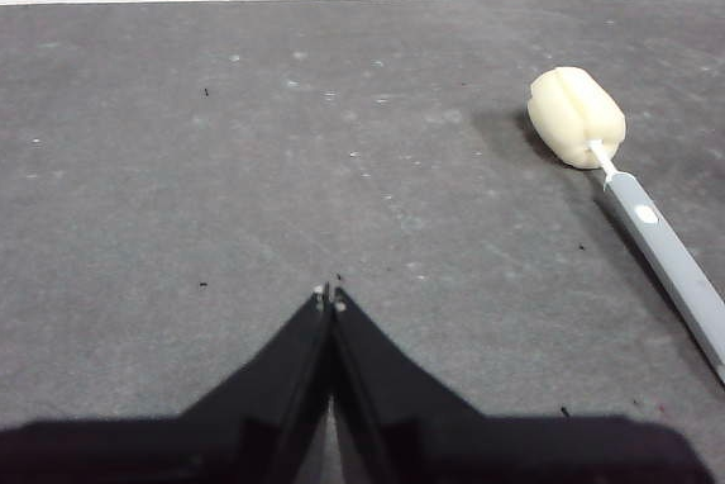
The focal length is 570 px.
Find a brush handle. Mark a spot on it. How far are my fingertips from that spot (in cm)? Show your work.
Where the fingertips would meet: at (329, 307), depth ≈ 13.3 cm
Brush handle: at (683, 279), depth ≈ 29.5 cm
Ahead = object depth − fingertip depth = 29.5 − 13.3 = 16.2 cm
Right of the fingertips ≈ 18.1 cm
Down from the fingertips ≈ 1.8 cm
Distance = √(ahead² + right² + down²) = √(16.2² + 18.1² + 1.8²) = 24.4 cm
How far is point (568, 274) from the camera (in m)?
0.318
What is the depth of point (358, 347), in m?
0.100
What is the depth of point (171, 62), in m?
0.551
